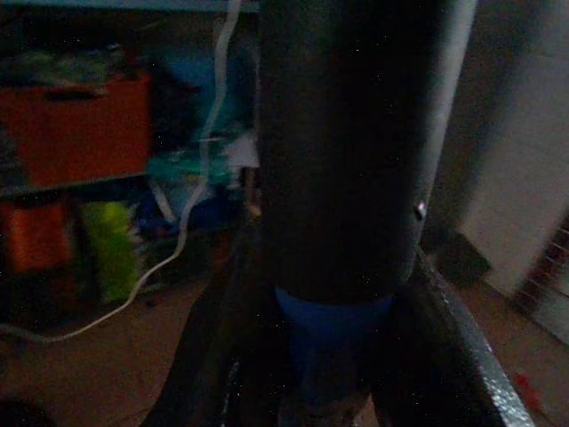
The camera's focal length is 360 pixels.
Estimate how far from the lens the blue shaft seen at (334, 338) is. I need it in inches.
2.5 inches.
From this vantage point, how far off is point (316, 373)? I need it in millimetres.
68 millimetres.
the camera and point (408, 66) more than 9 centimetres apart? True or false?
False.
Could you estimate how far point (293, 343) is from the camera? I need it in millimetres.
66 millimetres.
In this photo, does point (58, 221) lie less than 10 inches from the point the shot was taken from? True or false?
False.
